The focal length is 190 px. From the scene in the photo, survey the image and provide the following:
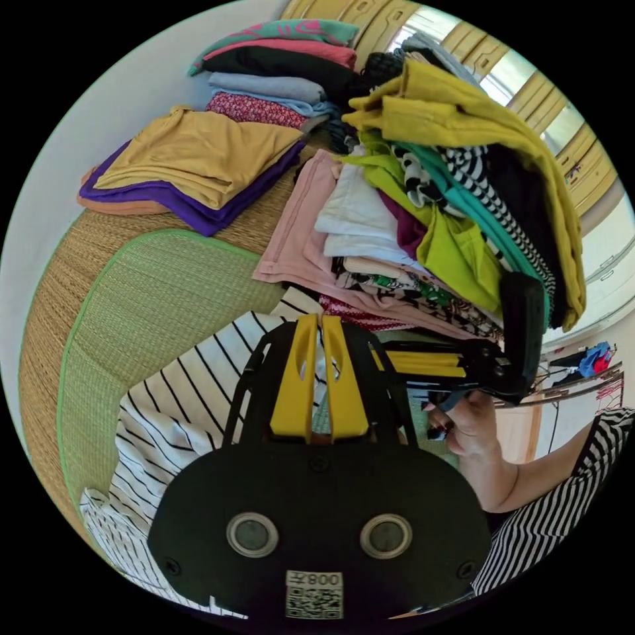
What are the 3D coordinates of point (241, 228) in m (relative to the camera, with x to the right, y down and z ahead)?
(-0.140, -0.170, 0.293)

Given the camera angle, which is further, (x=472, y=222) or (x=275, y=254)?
(x=275, y=254)

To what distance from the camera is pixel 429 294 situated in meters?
0.242

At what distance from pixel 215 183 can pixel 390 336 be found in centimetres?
38.6

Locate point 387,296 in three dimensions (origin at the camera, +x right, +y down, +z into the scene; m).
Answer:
(0.100, -0.039, 0.261)

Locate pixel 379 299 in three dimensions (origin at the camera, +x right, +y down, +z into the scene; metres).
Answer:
(0.089, -0.035, 0.266)

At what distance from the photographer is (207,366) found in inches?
8.32

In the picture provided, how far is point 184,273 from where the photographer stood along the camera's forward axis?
0.243 meters

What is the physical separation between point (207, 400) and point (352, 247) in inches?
10.22

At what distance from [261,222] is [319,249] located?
0.133 metres

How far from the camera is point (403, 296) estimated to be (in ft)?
0.855

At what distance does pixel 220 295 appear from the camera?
253 mm

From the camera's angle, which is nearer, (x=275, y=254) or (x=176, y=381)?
(x=176, y=381)

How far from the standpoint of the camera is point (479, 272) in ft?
0.494

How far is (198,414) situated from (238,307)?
157 mm

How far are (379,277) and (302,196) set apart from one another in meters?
0.213

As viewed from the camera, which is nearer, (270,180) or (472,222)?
(472,222)

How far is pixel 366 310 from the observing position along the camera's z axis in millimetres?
287

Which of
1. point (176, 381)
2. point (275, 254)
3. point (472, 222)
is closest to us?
point (472, 222)

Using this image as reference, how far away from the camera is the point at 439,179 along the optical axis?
0.134m

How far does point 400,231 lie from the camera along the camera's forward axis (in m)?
0.190

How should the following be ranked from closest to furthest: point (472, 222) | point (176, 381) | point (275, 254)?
1. point (472, 222)
2. point (176, 381)
3. point (275, 254)

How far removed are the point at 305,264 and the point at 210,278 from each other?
0.150 metres
